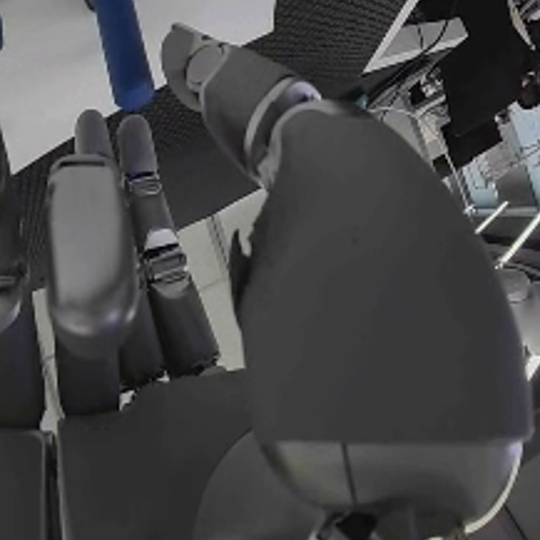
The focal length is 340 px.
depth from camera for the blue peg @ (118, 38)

101 millimetres

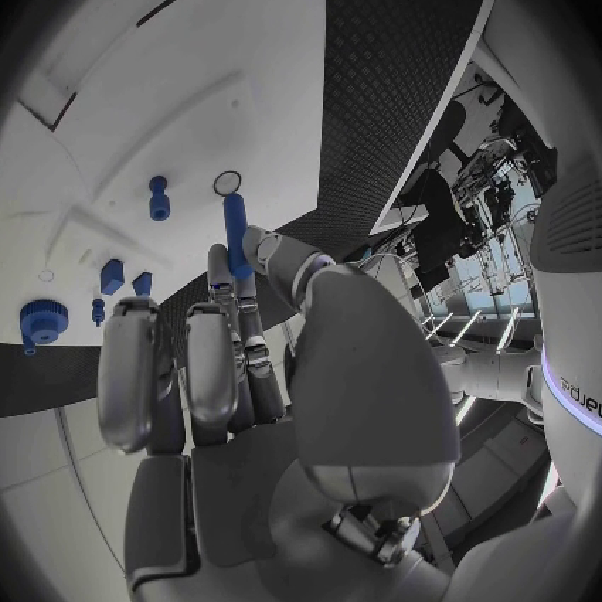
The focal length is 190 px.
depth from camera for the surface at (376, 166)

220 millimetres

